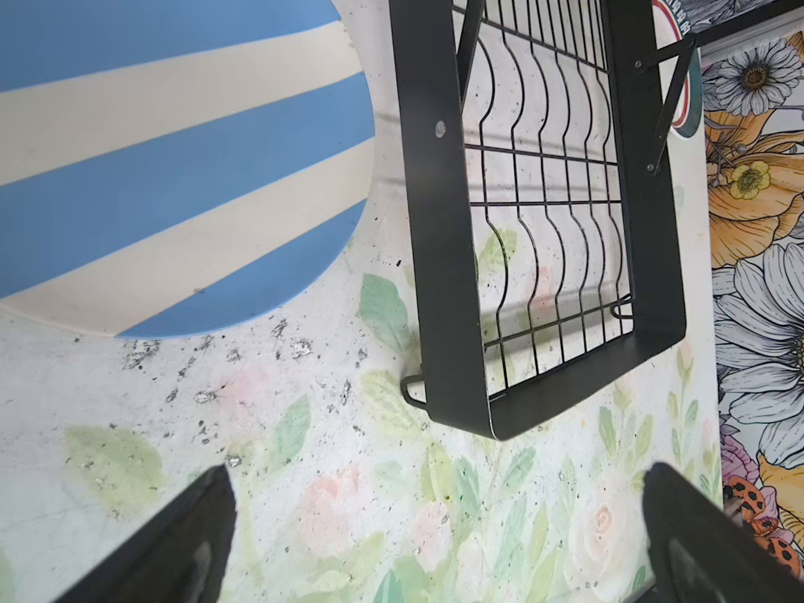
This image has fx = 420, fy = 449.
the striped plate at 119,113 lateral side vs the fingertips	Left.
fingertip approach distance the striped plate at 119,113	12.6cm.
Wrist image vertical direction from the tool axis for the striped plate at 119,113	Up.
